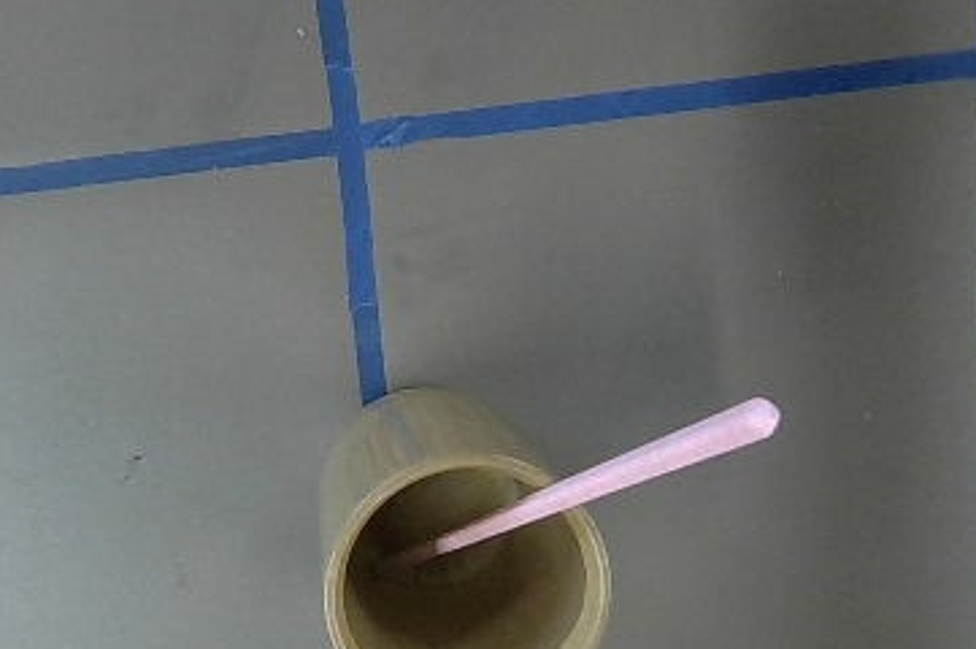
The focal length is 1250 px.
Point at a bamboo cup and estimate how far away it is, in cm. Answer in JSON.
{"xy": [460, 604], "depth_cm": 44.8}
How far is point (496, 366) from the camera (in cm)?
47.5
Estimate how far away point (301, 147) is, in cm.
46.1
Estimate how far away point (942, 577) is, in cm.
49.0
